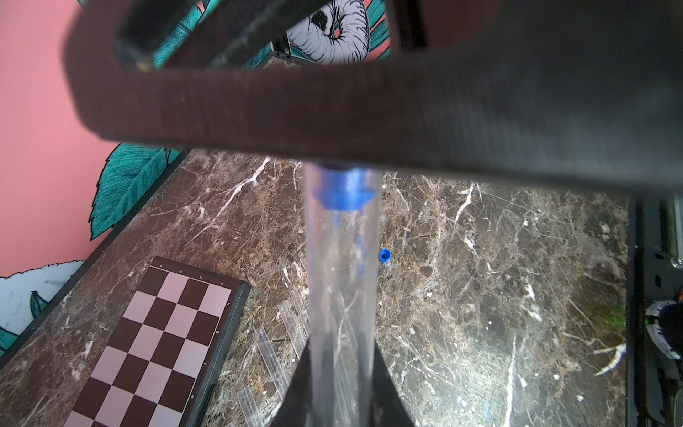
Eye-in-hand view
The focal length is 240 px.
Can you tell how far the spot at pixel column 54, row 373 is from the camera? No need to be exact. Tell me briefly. Around 31 centimeters.
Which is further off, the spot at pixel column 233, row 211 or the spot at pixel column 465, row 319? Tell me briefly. It would be the spot at pixel column 233, row 211.
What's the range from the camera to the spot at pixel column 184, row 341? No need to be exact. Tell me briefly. It's 30 centimeters away.
